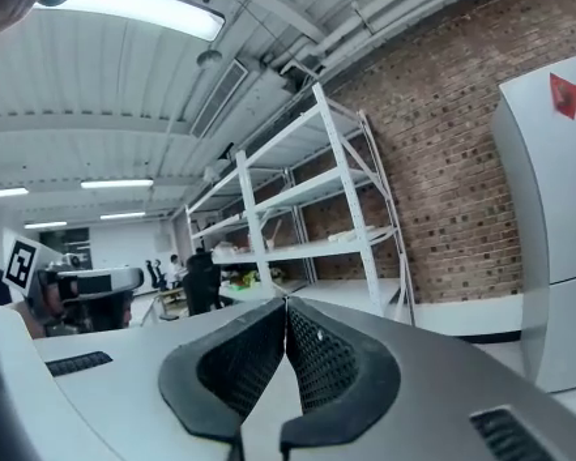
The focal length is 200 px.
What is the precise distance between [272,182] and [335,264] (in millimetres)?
1219

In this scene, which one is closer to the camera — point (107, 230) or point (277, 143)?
point (277, 143)

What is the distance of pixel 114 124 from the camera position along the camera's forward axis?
1.63 meters

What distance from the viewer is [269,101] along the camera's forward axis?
180.9 centimetres

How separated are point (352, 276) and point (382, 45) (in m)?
2.13

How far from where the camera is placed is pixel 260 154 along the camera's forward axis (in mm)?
1521

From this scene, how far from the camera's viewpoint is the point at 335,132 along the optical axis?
3.270 feet

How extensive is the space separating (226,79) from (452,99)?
1.90m

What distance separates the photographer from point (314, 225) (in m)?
2.06

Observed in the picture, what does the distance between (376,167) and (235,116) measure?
5.311 ft

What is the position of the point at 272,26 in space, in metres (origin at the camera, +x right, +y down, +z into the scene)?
(-0.129, -1.757, 1.173)

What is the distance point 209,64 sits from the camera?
1.07m

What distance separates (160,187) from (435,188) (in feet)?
17.29

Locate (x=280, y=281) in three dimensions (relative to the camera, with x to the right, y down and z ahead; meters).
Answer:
(-0.089, 0.597, 2.297)

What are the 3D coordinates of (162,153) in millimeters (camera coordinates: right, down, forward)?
(-2156, -1266, 2842)

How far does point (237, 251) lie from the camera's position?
282.4cm

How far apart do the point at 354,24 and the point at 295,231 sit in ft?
6.60

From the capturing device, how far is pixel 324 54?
1.29 meters

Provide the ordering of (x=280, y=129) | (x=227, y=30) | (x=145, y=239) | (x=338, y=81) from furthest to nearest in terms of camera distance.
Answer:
(x=145, y=239) → (x=280, y=129) → (x=338, y=81) → (x=227, y=30)

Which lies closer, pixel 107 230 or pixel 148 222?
pixel 107 230

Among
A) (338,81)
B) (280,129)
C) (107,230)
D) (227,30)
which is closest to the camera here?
(227,30)

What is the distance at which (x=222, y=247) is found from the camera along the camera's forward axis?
295.1 centimetres

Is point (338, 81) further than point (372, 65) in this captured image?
Yes
